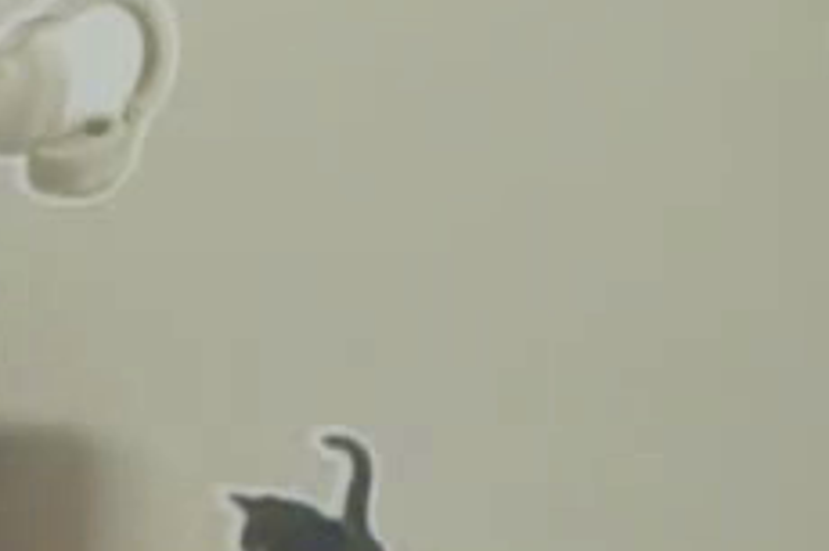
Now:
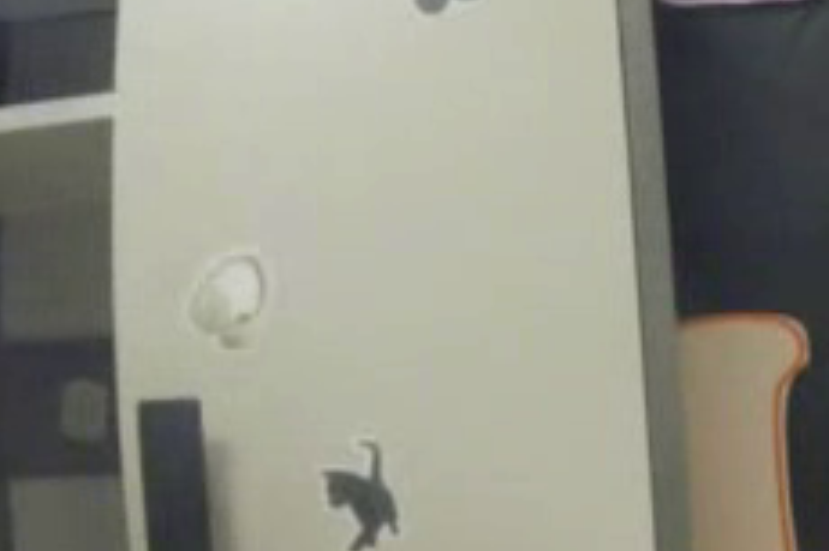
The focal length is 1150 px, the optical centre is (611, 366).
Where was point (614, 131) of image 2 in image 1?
out of view
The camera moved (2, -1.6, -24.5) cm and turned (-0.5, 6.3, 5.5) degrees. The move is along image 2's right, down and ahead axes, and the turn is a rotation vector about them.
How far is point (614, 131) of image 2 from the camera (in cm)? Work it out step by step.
In image 1: out of view, so can't triangulate
Estimated depth ~ 53.1 cm
